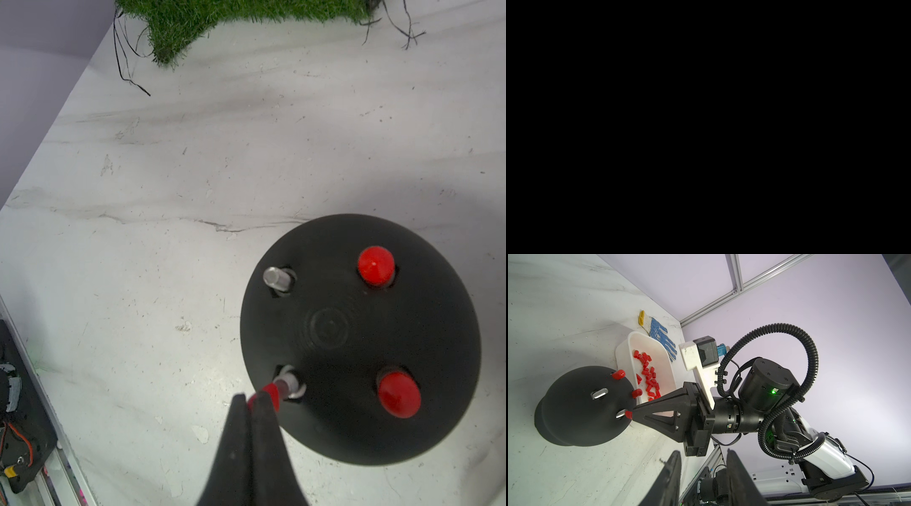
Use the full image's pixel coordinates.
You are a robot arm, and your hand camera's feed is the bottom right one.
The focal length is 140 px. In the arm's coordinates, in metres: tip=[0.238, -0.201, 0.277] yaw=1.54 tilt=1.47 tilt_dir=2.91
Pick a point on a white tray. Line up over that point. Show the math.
White tray: at (621, 350)
Where the gripper would land: (706, 458)
Offset right in the image ≈ -0.031 m
Offset up in the image ≈ 0.271 m
Image right, in the arm's axes = (cos(yaw), sin(yaw)) = (cos(1.54), sin(1.54)) = (0.031, 1.000)
Image up, in the arm's axes = (-sin(yaw), cos(yaw)) = (-1.000, 0.031)
Move = offset right × image right + offset up × image up = -0.031 × (0.031, 1.000) + 0.271 × (-1.000, 0.031) = (-0.272, -0.023) m
Goal = tip + move = (0.238, -0.201) + (-0.272, -0.023) = (-0.034, -0.224) m
Length of the move = √((-0.272)² + (-0.023)²) = 0.273 m
Lined up already (within 0.02 m)? 0.273 ≥ 0.02, so no
